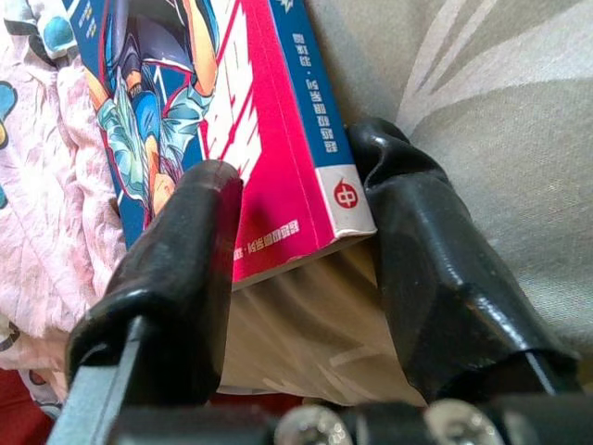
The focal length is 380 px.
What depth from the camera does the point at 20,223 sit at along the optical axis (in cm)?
29.7

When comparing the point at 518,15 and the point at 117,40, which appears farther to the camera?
the point at 117,40

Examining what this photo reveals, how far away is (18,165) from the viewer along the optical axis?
29.9cm

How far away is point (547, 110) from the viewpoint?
7.5cm

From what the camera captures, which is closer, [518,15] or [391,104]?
[518,15]

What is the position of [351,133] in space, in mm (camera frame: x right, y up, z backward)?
(14, 22, -93)

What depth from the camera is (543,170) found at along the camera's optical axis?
3.00 inches

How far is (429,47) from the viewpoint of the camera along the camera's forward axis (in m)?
0.089

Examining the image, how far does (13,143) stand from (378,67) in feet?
1.072

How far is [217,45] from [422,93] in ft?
0.237

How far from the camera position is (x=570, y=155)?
2.88 inches

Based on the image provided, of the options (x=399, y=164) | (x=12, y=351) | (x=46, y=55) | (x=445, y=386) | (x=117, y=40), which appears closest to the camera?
(x=445, y=386)

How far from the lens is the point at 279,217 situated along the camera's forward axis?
0.318 ft

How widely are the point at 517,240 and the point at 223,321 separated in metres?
0.066

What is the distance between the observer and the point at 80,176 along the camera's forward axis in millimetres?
240

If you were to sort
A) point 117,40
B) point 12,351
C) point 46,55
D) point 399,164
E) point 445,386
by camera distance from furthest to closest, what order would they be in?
point 12,351, point 46,55, point 117,40, point 399,164, point 445,386

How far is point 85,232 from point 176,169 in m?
0.116

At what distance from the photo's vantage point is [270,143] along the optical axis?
0.332 feet

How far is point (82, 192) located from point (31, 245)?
0.290 ft

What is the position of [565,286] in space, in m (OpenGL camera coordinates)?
(0.057, -0.014, -0.077)

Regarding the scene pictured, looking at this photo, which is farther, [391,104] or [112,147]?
[112,147]

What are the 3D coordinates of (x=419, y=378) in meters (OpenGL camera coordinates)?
(0.023, -0.029, -0.067)

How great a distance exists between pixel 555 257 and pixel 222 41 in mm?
112
